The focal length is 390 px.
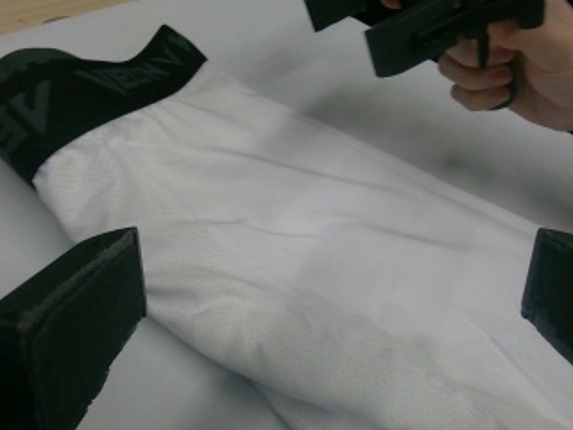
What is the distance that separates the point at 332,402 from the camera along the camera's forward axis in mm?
161

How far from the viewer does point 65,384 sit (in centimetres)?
6.2

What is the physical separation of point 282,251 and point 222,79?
0.153 meters

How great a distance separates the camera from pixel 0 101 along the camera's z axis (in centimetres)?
16.5

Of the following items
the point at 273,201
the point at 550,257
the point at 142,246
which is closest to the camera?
the point at 550,257

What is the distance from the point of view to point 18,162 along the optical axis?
0.169 m

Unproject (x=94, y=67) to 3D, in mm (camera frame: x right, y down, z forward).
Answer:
(-97, -75, 200)

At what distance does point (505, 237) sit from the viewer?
26.2 cm

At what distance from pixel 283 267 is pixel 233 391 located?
0.065 m

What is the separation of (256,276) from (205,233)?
35mm

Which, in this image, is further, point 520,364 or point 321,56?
point 321,56

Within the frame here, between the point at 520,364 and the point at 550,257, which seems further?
the point at 520,364

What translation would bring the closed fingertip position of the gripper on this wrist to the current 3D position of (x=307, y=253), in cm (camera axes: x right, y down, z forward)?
(-0.2, 1.3, 9.8)

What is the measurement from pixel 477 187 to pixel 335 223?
13.4cm

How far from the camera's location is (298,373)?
0.163 metres

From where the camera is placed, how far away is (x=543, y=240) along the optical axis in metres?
0.082

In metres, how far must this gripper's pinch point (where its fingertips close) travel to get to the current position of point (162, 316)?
0.092

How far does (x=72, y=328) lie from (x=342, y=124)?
0.859 ft

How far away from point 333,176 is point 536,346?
153 mm

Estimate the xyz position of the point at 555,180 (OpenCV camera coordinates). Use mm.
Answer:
(236, -31, 330)

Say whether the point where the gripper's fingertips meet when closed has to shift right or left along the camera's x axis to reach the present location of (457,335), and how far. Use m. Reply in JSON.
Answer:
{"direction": "right", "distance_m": 0.077}

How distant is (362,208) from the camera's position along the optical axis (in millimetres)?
244

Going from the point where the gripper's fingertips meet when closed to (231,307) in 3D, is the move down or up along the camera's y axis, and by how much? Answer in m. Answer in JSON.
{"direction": "down", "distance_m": 0.034}

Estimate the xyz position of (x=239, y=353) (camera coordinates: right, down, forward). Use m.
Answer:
(-0.020, 0.058, 0.163)

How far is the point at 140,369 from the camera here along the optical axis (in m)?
0.153

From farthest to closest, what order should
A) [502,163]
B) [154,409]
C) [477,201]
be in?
[502,163]
[477,201]
[154,409]
